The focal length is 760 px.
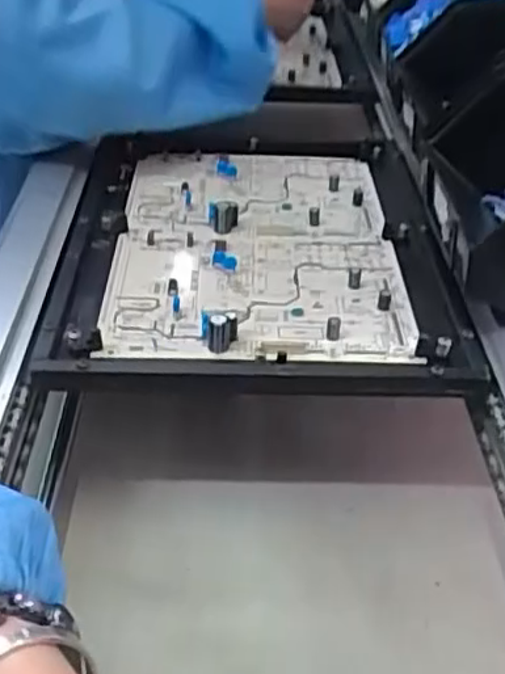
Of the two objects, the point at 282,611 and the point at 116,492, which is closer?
the point at 282,611

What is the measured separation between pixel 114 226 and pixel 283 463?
0.213 meters

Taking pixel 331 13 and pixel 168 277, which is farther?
pixel 331 13

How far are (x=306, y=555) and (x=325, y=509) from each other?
45mm

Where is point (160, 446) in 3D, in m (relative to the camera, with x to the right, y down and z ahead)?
(-0.064, 0.076, 0.528)

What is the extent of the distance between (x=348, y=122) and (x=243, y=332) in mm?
516

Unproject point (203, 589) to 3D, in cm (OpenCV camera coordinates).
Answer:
(-2.9, 14.9, 44.5)

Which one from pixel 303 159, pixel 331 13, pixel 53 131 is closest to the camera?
pixel 53 131

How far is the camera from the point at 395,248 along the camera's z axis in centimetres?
56.9

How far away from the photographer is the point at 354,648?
0.414 m

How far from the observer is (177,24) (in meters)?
0.664

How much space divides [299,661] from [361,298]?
0.763 ft

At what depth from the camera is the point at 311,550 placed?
0.464 metres

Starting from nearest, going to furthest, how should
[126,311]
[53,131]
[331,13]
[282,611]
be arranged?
[282,611], [126,311], [53,131], [331,13]

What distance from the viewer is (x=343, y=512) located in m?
0.494

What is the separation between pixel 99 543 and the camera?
0.472 meters

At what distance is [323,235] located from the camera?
58.6cm

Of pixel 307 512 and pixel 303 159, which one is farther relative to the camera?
pixel 303 159

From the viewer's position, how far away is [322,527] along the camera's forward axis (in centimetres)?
48.0

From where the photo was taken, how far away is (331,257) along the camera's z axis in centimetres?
55.7

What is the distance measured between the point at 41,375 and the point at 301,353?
0.495ft

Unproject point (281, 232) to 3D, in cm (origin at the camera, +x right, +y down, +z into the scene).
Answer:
(2.2, -7.9, 58.2)

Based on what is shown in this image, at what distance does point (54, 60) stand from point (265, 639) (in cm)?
43.5
